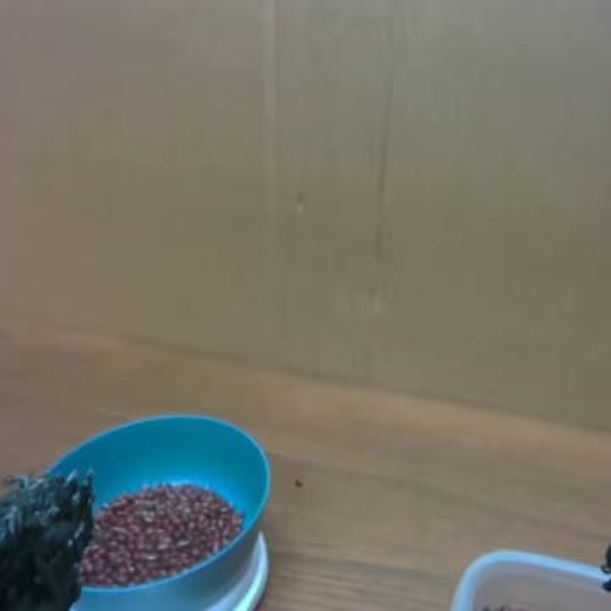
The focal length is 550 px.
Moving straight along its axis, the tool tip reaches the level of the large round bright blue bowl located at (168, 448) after 29 cm.
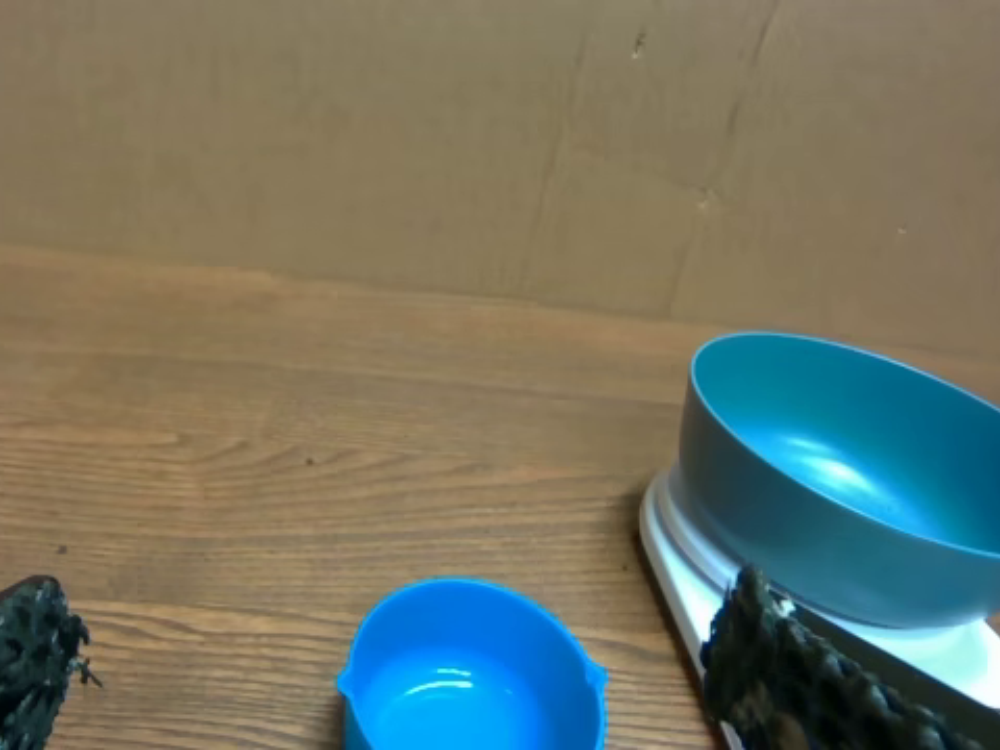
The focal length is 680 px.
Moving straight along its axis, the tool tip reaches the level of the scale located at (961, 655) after 14 cm.
